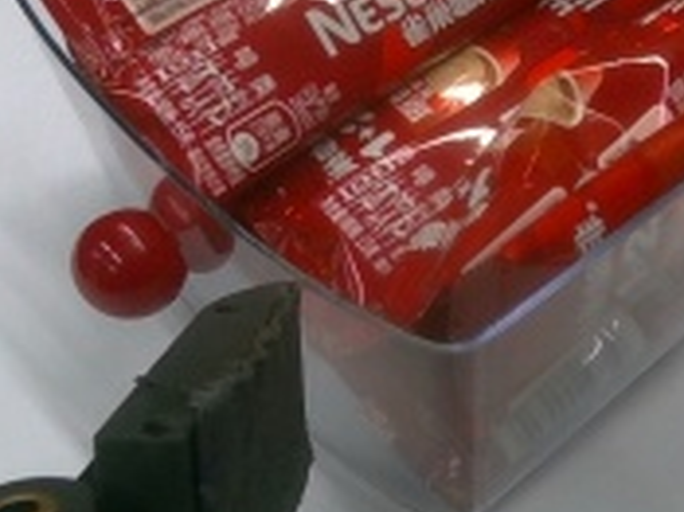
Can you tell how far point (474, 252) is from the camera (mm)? 101 mm.
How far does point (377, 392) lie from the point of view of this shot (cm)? 11.4 cm.
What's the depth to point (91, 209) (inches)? 7.6 in.
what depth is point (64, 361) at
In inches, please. 6.5 in.
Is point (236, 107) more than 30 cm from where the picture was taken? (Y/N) N.
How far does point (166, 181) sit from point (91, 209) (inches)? 2.7 in.
